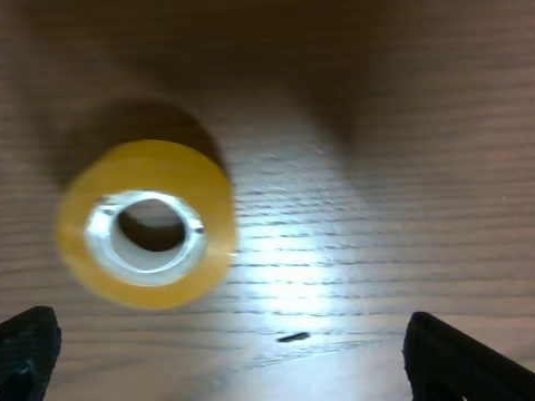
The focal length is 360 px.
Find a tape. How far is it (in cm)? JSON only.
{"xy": [151, 170], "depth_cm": 10.4}
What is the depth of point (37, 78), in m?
0.112
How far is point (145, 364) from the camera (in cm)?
16.1
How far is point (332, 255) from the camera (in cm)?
13.6
